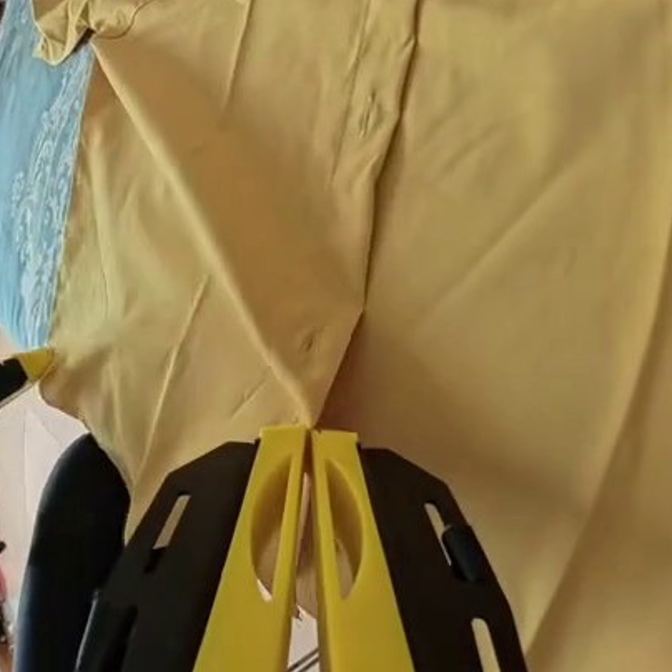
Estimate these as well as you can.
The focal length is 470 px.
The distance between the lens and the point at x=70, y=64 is 19.6 in.
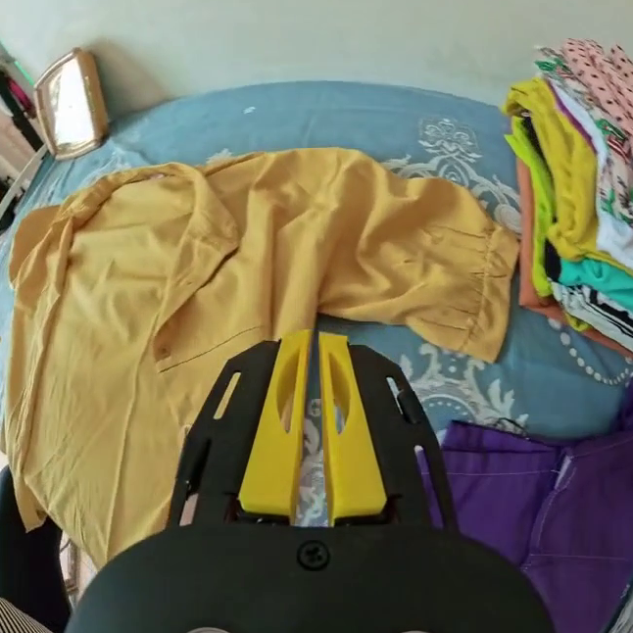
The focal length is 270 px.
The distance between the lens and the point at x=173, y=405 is 12.2 in.
